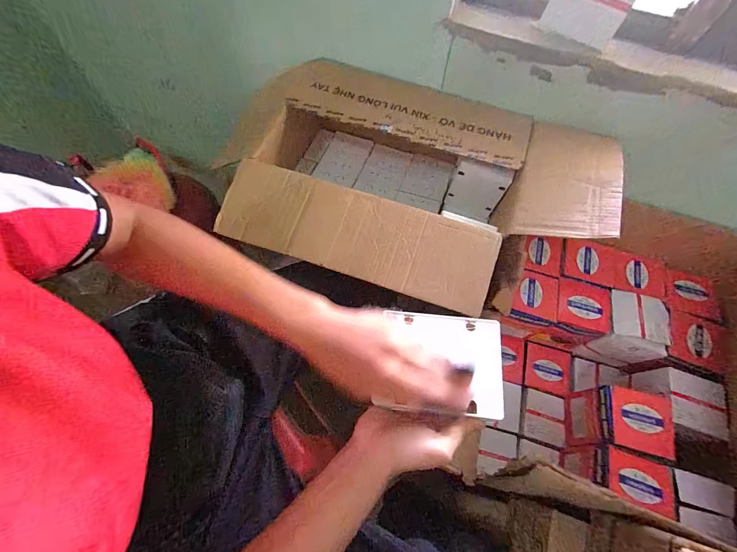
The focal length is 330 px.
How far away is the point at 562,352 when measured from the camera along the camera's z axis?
3.059 feet

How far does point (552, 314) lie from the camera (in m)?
0.795

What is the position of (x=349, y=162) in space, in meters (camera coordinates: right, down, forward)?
(-0.048, -0.287, 0.839)

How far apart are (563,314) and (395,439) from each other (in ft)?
2.147

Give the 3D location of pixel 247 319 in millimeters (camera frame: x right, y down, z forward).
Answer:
(-130, 46, 354)

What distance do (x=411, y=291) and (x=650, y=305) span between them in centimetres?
68.5

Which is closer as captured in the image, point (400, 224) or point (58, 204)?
point (58, 204)

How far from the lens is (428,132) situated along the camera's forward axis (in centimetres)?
64.2

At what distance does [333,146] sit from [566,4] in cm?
51.1

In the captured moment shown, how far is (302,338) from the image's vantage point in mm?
340

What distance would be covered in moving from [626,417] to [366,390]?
68.9 centimetres

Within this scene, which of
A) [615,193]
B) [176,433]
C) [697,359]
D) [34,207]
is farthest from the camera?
[697,359]

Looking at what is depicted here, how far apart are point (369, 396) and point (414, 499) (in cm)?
58.8

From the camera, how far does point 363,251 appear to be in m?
0.536

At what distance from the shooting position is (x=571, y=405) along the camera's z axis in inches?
33.04

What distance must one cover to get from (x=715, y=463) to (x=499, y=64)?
89.1 centimetres

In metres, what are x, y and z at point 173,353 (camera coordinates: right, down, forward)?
(-0.274, 0.109, 0.465)

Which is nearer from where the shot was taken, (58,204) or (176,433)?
(58,204)

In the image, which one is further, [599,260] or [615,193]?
[599,260]

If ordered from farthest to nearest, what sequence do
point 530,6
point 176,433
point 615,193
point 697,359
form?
point 697,359, point 530,6, point 615,193, point 176,433

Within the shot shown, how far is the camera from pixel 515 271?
26.98 inches

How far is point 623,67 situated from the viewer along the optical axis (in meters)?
0.548

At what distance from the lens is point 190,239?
35.8 centimetres
